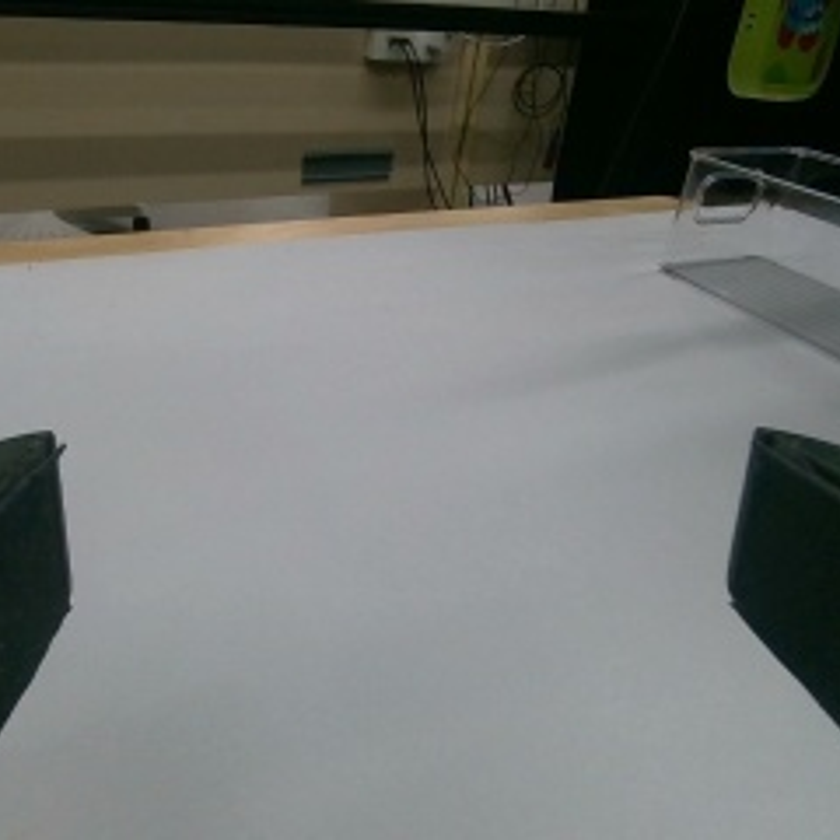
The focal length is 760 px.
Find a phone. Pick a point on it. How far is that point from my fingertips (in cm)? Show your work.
Where the fingertips would meet: pixel (381, 470), depth ≈ 11.4 cm
Phone: pixel (792, 75), depth ≈ 35.2 cm
Forward = object depth - fingertip depth = 35.2 - 11.4 = 23.8 cm
Right of the fingertips ≈ 21.3 cm
Down from the fingertips ≈ -16.9 cm
Straight-line distance = sqrt(forward^2 + right^2 + down^2) = sqrt(23.8^2 + 21.3^2 + (-16.9)^2) = 36.1 cm
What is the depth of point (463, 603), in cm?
22.2
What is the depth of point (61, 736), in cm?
17.7
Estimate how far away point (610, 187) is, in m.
1.50
